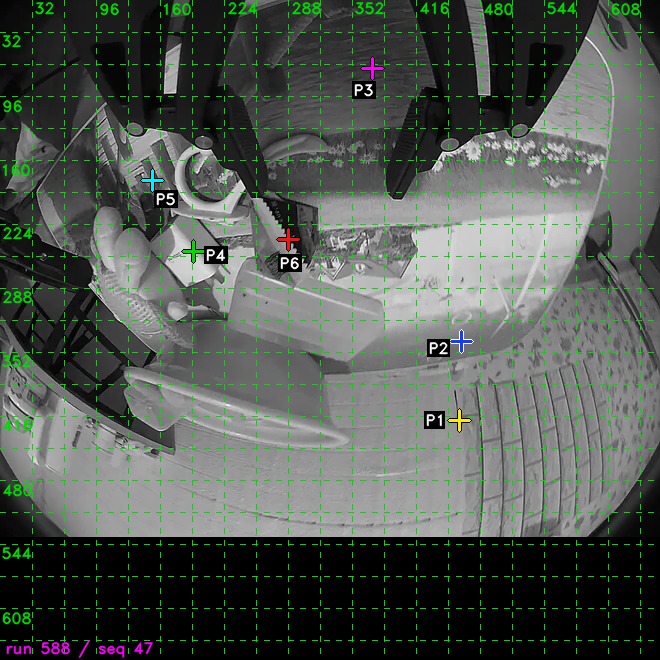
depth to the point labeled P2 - 24.7 cm.
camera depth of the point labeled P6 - 12.3 cm.
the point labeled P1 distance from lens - 55.4 cm.
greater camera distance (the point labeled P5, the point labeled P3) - The point labeled P5.
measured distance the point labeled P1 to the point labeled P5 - 83.3 cm.
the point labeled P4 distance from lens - 14.6 cm.
